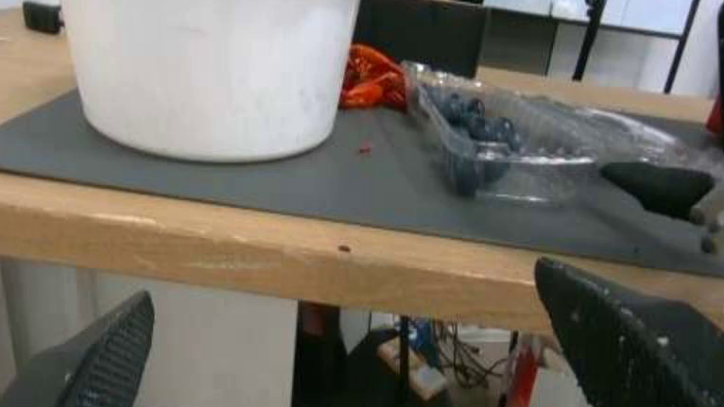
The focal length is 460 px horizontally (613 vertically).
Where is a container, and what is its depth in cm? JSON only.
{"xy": [210, 55], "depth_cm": 25.3}
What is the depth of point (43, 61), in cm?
47.4
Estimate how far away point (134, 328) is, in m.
0.103
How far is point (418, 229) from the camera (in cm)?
24.8
